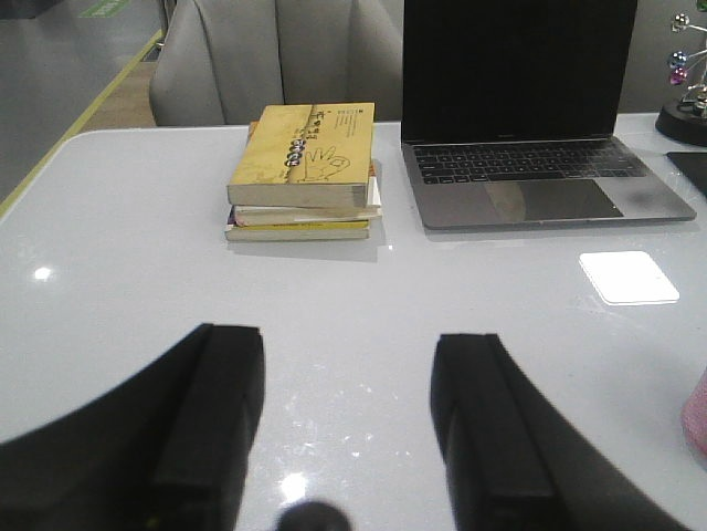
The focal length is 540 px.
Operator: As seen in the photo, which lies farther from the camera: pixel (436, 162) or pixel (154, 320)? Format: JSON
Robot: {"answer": "pixel (436, 162)"}
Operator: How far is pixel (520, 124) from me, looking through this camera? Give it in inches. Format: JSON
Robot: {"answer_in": 29.6}
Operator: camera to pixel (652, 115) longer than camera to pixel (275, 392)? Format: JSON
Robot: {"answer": true}
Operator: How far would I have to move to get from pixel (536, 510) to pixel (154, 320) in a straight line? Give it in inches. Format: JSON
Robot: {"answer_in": 18.3}
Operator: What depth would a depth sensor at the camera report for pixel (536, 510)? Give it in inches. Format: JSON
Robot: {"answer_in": 2.7}
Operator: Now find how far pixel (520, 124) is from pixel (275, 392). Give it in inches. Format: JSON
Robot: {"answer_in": 20.5}
